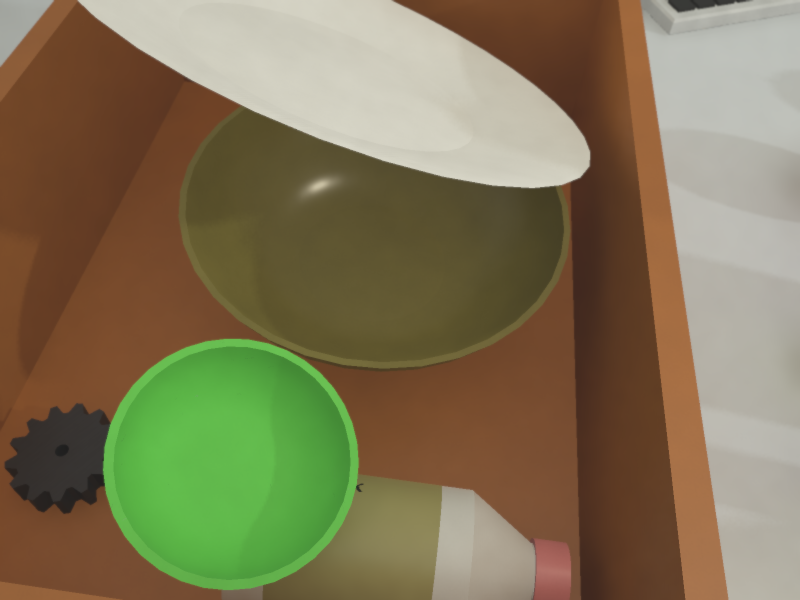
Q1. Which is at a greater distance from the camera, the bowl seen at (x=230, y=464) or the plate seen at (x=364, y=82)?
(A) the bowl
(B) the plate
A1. (B)

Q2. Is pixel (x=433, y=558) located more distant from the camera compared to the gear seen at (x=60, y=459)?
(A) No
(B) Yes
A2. (A)

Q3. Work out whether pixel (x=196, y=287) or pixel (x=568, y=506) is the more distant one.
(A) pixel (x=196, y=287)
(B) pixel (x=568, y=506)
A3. (A)

